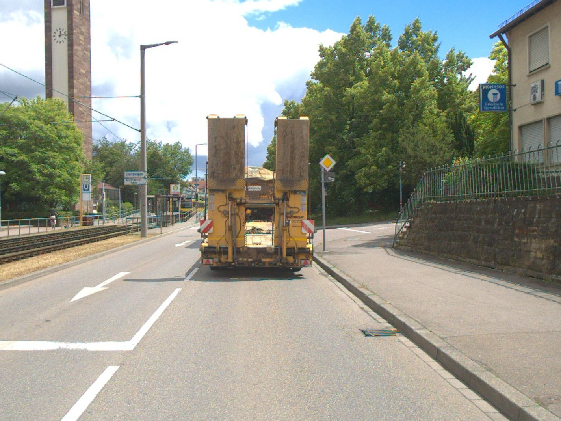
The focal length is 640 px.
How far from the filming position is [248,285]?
13083mm

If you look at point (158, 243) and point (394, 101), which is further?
point (394, 101)

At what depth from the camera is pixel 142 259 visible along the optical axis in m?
19.0

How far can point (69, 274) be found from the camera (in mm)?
14629

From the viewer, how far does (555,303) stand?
9109mm

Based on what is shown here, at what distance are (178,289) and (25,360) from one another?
231 inches

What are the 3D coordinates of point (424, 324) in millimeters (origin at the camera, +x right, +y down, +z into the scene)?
(1780, 1340, 7961)

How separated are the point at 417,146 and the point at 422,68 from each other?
75.0 ft

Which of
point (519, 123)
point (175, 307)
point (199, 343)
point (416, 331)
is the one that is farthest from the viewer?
point (519, 123)

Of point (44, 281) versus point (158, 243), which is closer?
point (44, 281)

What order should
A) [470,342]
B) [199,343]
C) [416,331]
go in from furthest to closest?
[416,331] > [199,343] > [470,342]

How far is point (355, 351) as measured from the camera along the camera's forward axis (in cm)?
712

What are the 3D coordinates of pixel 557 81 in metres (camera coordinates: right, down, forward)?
(9.19, -4.10, 21.60)

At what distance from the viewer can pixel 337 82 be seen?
50398mm

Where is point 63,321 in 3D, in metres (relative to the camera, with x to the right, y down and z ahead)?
(-2.97, 1.45, 8.60)

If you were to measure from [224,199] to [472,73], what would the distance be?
1569 inches

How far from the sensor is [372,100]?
147ft

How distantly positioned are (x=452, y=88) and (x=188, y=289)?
35.9 m

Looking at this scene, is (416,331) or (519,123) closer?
(416,331)

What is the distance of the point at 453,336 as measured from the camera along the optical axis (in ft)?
24.0

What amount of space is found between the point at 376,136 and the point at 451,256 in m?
28.5

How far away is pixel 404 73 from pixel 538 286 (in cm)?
3661

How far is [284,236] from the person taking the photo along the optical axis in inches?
548
